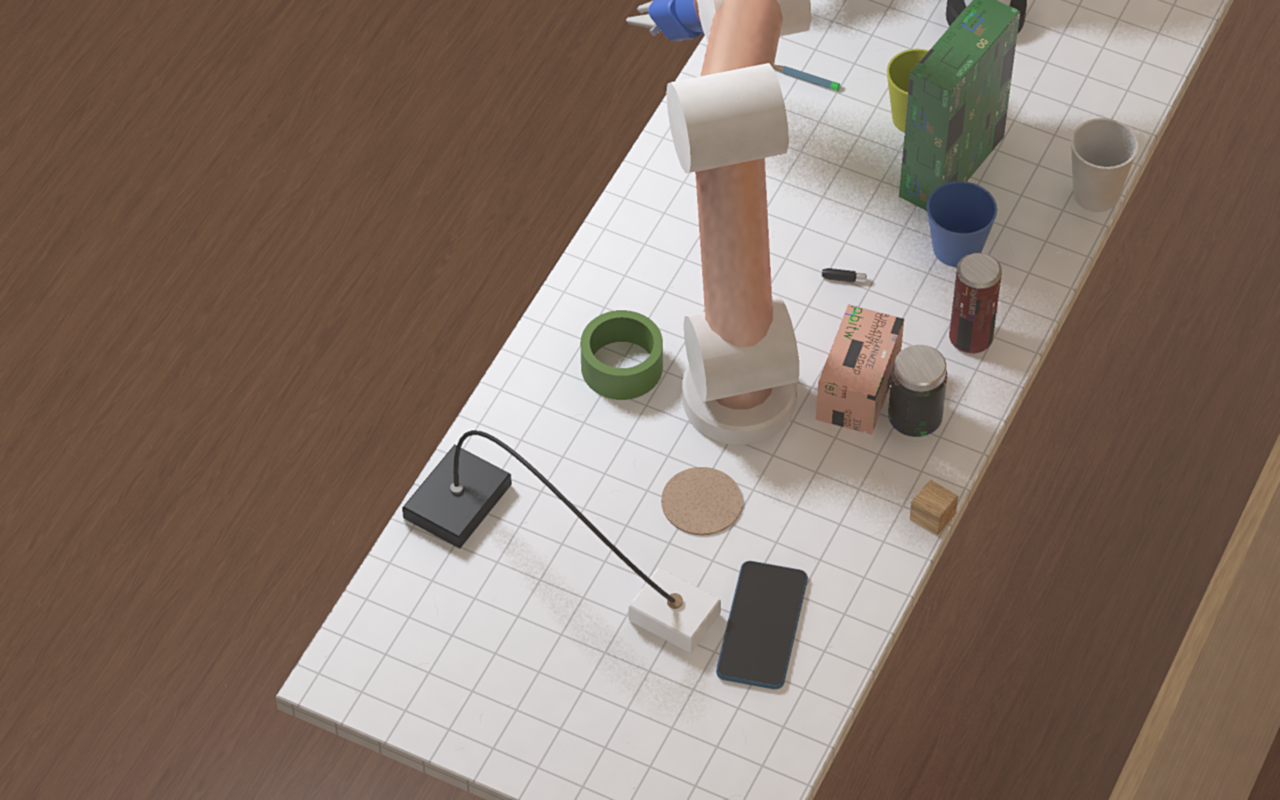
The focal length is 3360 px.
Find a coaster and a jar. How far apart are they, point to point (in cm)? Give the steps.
Coaster: pixel (701, 501), depth ≈ 388.3 cm
Jar: pixel (917, 391), depth ≈ 387.0 cm
Gap in the image plane ≈ 27.9 cm
Depth gap = 388.3 − 387.0 = 1.3 cm
Straight-line distance = √(gap in the image plane² + depth gap²) = √(27.9² + 1.3²) = 27.9 cm
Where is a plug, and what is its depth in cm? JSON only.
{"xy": [843, 275], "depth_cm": 407.0}
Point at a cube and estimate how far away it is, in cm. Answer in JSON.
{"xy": [933, 507], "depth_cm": 383.5}
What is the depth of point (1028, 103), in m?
4.25
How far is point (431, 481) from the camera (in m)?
3.87
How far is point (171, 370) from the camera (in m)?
5.19
